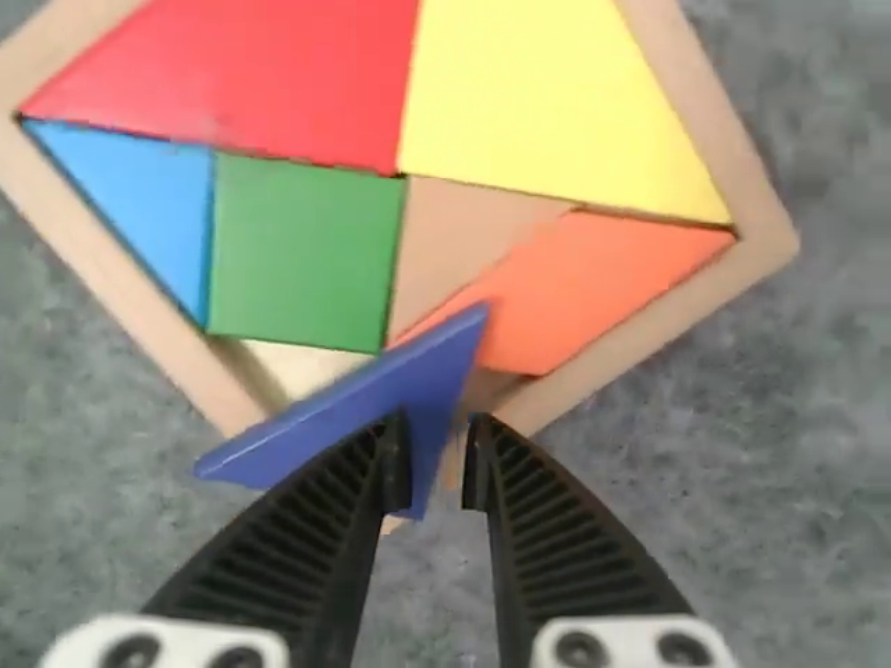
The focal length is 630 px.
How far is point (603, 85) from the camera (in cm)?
12.1
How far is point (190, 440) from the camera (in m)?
0.143
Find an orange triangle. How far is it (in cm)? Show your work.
Position in the image: (586, 285)
Endpoints: (529, 239), (599, 337)
Span in pixels = sqrt((599 - 529)**2 + (337 - 239)**2) = 120 px
Actual span ~ 2.6 cm
Distance from the camera = focal length * actual span / span in pixels = 630 * 2.6 / 120 = 13.7 cm
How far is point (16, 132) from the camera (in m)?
0.118
